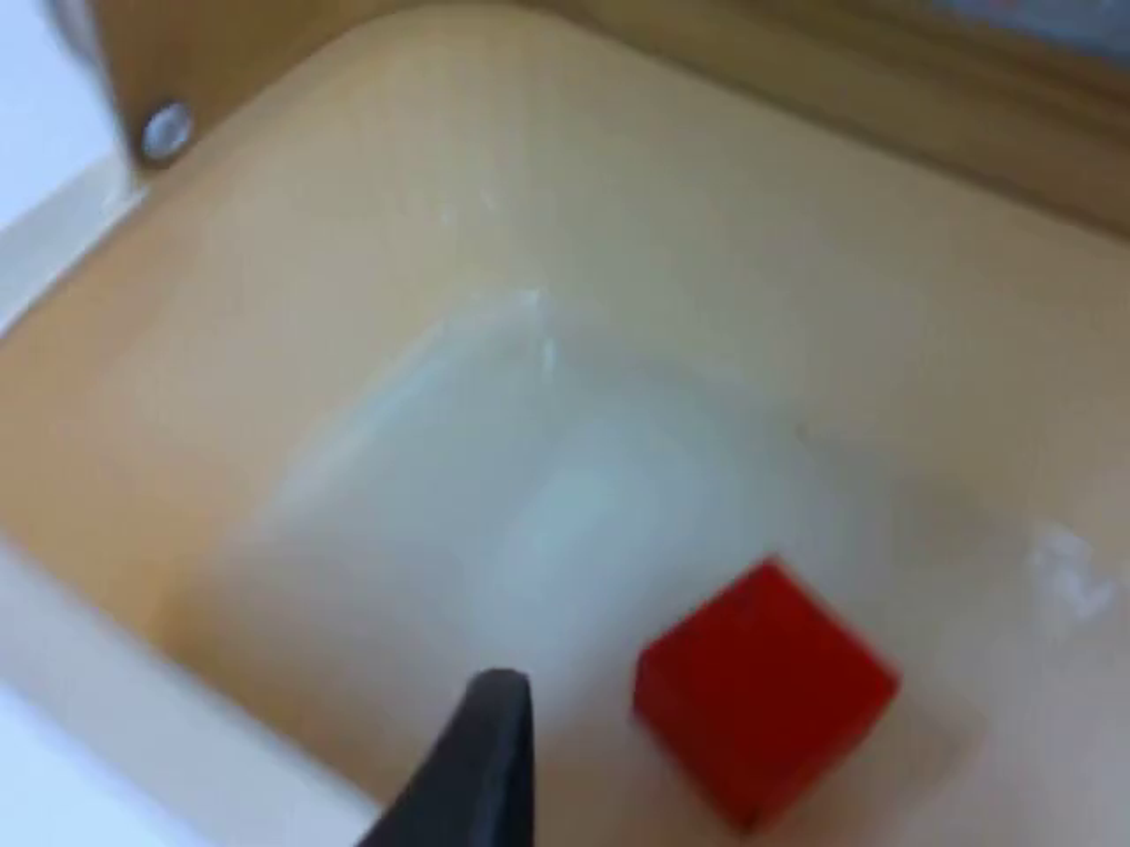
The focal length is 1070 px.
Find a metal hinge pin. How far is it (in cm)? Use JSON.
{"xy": [168, 129], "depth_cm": 26.9}
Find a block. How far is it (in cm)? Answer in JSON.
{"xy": [763, 689], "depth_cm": 27.7}
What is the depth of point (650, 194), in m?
0.349
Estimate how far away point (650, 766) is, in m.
0.313
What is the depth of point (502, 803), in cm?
8.5
